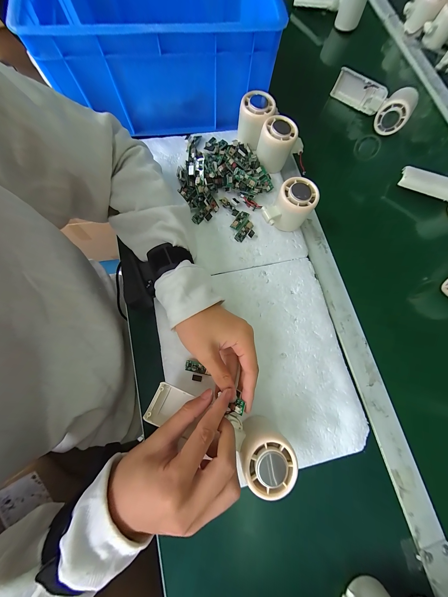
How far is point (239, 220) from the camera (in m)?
0.300
